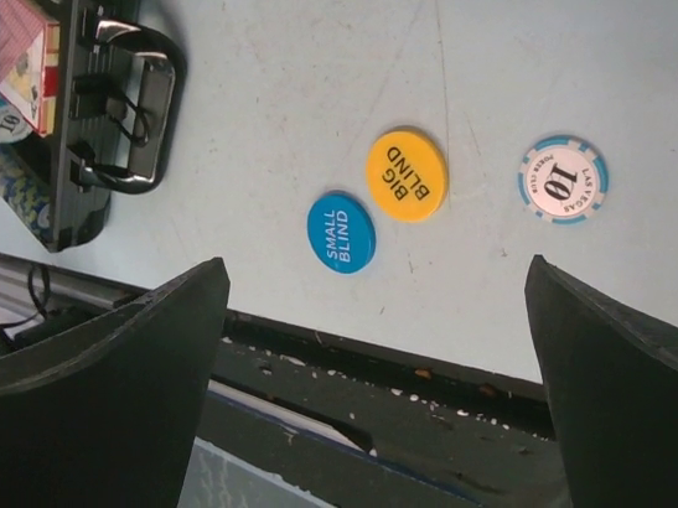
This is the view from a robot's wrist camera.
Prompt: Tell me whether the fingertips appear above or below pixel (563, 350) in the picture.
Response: Above

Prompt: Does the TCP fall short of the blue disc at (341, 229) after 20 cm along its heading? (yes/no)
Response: No

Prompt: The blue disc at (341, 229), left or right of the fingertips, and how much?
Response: Left 2.1 cm

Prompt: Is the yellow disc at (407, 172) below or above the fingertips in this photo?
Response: Above

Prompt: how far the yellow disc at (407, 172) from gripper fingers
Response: Around 14.3 cm

